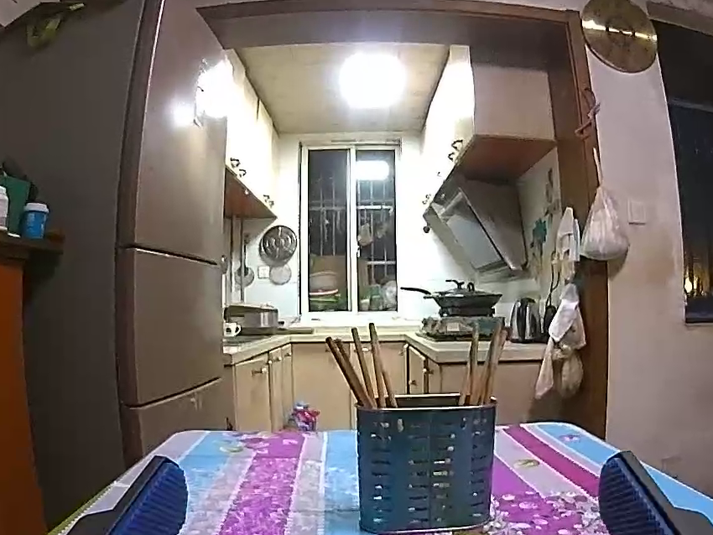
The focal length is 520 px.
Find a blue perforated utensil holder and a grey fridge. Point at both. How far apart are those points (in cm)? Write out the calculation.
Blue perforated utensil holder: at (426, 453), depth ≈ 51.1 cm
Grey fridge: at (96, 112), depth ≈ 101.6 cm
Difference across the image ≈ 94.9 cm
Depth difference = 101.6 - 51.1 = 50.5 cm
Distance = sqrt(difference across the image^2 + depth difference^2) = sqrt(94.9^2 + 50.5^2) = 107.5 cm
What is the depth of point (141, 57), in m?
1.011
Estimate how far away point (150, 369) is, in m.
1.067
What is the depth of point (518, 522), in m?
0.526
